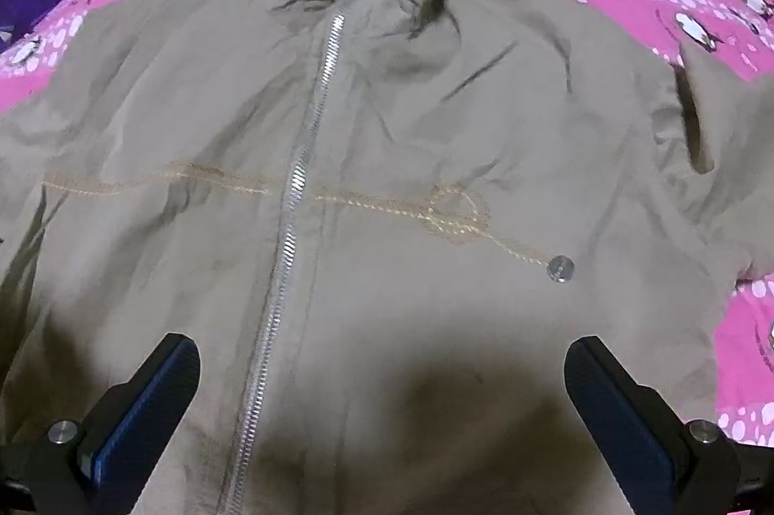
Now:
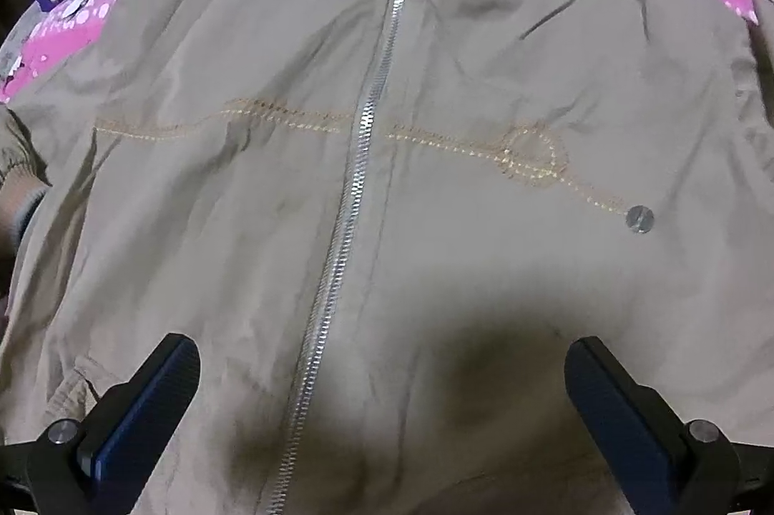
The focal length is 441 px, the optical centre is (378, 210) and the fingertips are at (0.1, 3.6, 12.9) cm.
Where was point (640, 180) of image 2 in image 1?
[560, 231]
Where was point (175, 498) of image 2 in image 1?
out of view
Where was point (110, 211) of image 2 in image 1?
[58, 267]
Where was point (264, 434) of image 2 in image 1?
[211, 477]
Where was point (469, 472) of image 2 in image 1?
[403, 507]
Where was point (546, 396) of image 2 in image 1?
[470, 436]
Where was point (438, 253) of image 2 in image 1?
[366, 308]
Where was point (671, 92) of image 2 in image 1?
[591, 145]
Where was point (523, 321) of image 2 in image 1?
[447, 368]
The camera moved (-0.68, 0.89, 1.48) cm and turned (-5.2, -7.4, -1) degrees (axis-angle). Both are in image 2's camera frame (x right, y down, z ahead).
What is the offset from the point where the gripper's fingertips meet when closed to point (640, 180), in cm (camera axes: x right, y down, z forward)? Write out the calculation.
Match in image 1: (560, 231)
Lens distortion: too large to triangulate
Estimated depth ≈ 19.4 cm
Right of the camera ≈ 13.2 cm
Down from the camera ≈ -1.6 cm
From the fingertips = (right, down, depth) − fingertips = (13.2, -1.6, 19.4) − (0.1, 3.6, 12.9) = (13.1, -5.2, 6.5) cm
Between the fingers? no
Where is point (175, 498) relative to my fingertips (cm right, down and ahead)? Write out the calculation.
Match in image 1: out of view, so can't triangulate
Estimated depth ≈ 14.6 cm
Right of the camera ≈ -8.8 cm
Down from the camera ≈ 12.5 cm
From the fingertips = (right, down, depth) − fingertips = (-8.8, 12.5, 14.6) − (0.1, 3.6, 12.9) = (-8.9, 8.9, 1.7) cm
Between the fingers? no
